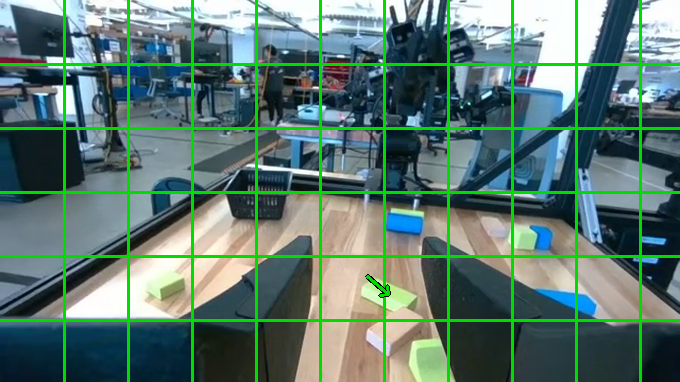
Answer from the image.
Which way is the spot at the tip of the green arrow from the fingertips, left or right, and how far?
right by 0.044 metres
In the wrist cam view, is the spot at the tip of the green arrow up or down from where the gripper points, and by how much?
down by 0.199 metres
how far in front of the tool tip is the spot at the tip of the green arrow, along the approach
0.251 metres
